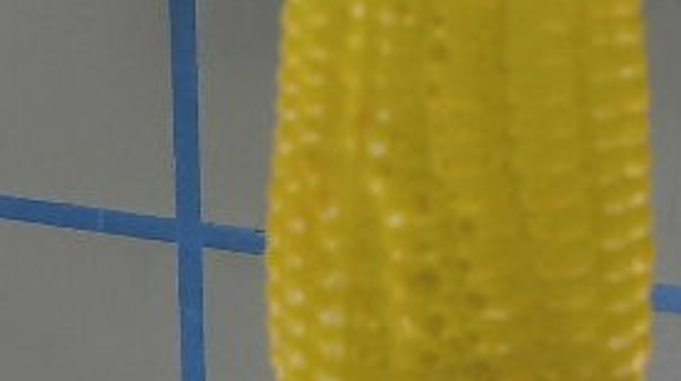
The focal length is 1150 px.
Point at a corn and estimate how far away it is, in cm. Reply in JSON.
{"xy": [461, 162], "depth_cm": 12.7}
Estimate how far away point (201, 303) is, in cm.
42.6
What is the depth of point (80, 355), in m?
0.447
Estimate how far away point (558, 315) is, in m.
0.128
